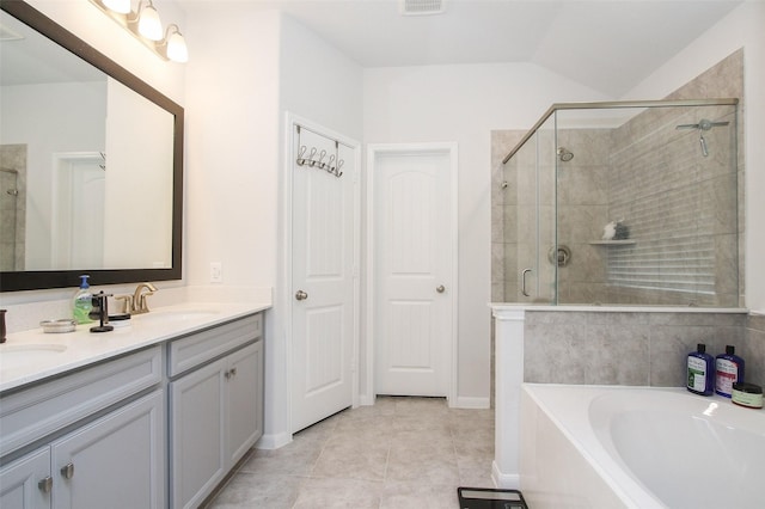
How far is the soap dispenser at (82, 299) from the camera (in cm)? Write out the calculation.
Opposite edges: (82, 274), (83, 324)
True span ≈ 20.5 cm
Span in pixels = √((83 − 82)² + (324 − 274)²) = 50 px
Focal length ≈ 350 px
Distance = focal length × true span ÷ span in pixels = 350 × 20.5 ÷ 50 = 143.5 cm
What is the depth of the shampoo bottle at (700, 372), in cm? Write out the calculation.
Opposite edges: (701, 343), (700, 395)
True span ≈ 24.0 cm
Span in pixels = √((701 − 700)² + (395 − 343)²) = 52 px
Distance = focal length × true span ÷ span in pixels = 350 × 24.0 ÷ 52 = 161.5 cm
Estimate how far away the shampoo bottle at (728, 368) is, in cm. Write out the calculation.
Opposite edges: (730, 344), (729, 397)
True span ≈ 23.7 cm
Span in pixels = √((730 − 729)² + (397 − 344)²) = 53 px
Distance = focal length × true span ÷ span in pixels = 350 × 23.7 ÷ 53 = 156.5 cm
